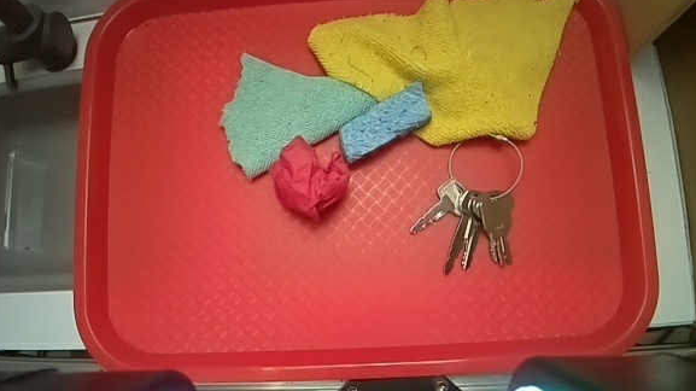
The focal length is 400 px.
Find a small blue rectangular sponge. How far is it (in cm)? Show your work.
Pixel: (387, 121)
Endpoints: (342, 147), (426, 100)
Span in the image = sqrt((426 - 342)^2 + (147 - 100)^2) = 96 px
Real span: about 6.5 cm
Distance = focal length * real span / span in the image = 400 * 6.5 / 96 = 27.1 cm
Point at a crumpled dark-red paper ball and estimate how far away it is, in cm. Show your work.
Pixel: (310, 178)
Endpoints: (272, 166), (346, 193)
Span in the image = sqrt((346 - 272)^2 + (193 - 166)^2) = 79 px
Real span: about 5.2 cm
Distance = focal length * real span / span in the image = 400 * 5.2 / 79 = 26.3 cm
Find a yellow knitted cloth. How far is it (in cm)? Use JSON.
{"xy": [465, 60], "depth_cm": 26.5}
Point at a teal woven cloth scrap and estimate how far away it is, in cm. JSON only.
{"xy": [287, 111], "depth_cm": 28.4}
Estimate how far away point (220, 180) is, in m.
0.29
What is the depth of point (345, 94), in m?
0.28
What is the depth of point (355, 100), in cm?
28.0
